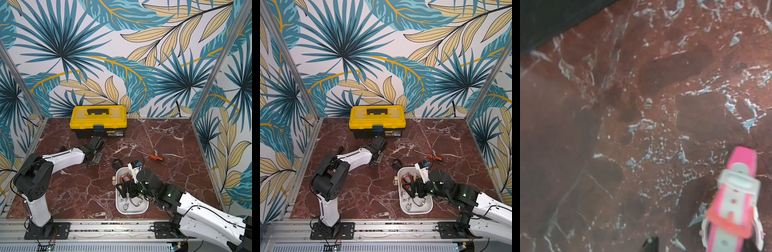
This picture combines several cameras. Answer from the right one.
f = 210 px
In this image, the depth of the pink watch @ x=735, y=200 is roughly 83 millimetres.
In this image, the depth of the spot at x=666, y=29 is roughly 141 millimetres.
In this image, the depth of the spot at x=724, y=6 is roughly 123 millimetres.
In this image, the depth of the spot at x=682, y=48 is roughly 135 millimetres.
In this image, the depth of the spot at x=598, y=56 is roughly 166 millimetres.
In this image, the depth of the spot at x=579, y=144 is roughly 169 millimetres.
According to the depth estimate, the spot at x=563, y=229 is 171 millimetres from the camera.
